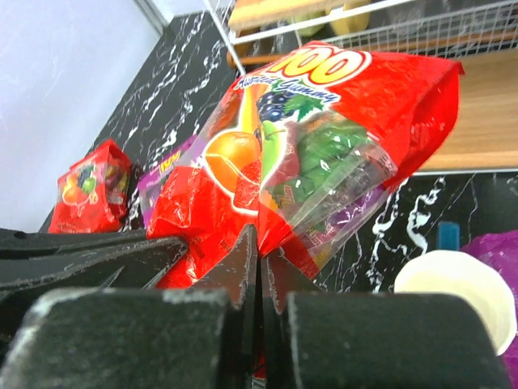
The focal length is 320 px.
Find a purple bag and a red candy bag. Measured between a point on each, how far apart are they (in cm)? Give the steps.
Purple bag: at (495, 249), depth ≈ 27.9 cm
Red candy bag: at (91, 206), depth ≈ 55.5 cm
Gap in the image plane ≈ 51.0 cm
Depth gap = 55.5 - 27.9 = 27.6 cm
Total distance = sqrt(gap in the image plane^2 + depth gap^2) = sqrt(51.0^2 + 27.6^2) = 58.0 cm
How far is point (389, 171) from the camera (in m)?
0.123
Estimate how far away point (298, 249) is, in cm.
11.4
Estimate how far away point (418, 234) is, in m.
0.378
